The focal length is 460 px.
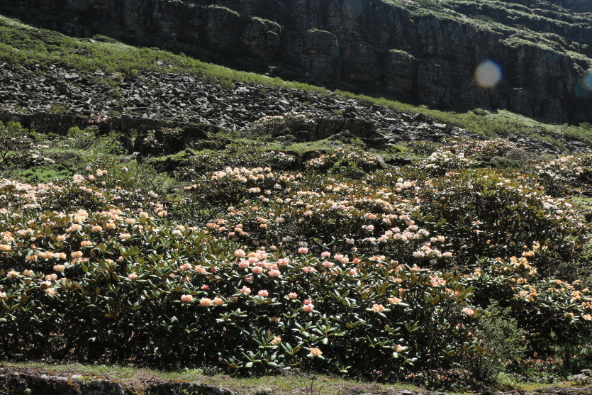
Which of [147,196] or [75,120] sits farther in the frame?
[75,120]

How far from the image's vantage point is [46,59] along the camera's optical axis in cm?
2363

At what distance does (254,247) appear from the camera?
6.37m

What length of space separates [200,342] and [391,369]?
1557 millimetres

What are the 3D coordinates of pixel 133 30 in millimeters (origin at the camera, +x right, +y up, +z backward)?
(-12870, 13317, -36865)

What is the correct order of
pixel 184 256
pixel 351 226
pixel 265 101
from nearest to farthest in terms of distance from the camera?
pixel 184 256 → pixel 351 226 → pixel 265 101

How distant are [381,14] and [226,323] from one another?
49126 millimetres

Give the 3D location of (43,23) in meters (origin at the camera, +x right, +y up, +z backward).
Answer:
(-17.73, 12.25, -32.96)

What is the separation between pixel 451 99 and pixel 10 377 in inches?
1808

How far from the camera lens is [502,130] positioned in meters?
28.3

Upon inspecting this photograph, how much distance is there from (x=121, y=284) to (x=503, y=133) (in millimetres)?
28078

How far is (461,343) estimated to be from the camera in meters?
3.91

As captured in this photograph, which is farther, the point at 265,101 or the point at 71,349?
the point at 265,101

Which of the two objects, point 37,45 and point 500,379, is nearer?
point 500,379

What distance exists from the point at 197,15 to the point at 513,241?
1541 inches

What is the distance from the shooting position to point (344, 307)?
406cm

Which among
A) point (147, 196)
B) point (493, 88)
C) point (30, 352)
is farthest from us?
point (493, 88)

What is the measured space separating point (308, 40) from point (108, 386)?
4295 cm

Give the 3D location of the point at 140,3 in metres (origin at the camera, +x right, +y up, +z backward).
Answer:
(-12.79, 16.07, -38.27)

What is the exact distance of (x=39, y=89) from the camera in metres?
20.4

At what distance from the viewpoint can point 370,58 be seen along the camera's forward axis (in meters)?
43.1

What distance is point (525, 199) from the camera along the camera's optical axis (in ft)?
24.3

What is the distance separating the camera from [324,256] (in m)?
4.59
